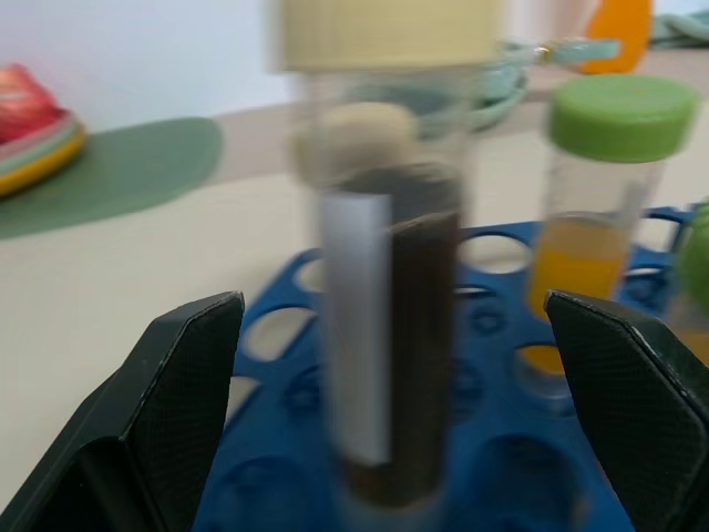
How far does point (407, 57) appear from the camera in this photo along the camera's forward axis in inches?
2.52

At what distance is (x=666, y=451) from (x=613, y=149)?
0.073 m

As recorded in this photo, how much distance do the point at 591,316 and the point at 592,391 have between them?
0.014 m

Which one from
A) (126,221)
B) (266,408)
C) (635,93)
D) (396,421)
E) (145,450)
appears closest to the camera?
(145,450)

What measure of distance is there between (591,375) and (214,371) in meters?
0.071

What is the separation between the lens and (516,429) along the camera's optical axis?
0.122 m

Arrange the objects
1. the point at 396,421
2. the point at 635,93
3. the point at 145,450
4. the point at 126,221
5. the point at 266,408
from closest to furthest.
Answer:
the point at 145,450
the point at 396,421
the point at 635,93
the point at 266,408
the point at 126,221

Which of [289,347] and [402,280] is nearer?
[402,280]

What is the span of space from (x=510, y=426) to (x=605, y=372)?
5.3 cm

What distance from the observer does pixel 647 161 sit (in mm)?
107

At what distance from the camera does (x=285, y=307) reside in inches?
6.93

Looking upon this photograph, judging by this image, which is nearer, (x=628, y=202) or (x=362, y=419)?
(x=362, y=419)

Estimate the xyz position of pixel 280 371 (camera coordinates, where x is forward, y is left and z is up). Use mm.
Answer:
(148, 25, -35)

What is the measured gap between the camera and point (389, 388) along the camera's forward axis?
8.3cm

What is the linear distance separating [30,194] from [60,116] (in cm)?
10.1

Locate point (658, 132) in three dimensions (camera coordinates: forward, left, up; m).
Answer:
(0.103, -0.073, 0.032)

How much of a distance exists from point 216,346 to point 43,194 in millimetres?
409

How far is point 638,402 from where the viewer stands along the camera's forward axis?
0.222ft

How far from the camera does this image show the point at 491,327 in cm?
15.1

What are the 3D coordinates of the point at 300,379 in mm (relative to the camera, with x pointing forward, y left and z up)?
(145, 18, -37)

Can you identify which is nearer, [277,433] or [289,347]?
[277,433]

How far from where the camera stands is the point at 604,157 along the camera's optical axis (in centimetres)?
10.7

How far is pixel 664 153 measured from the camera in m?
0.107
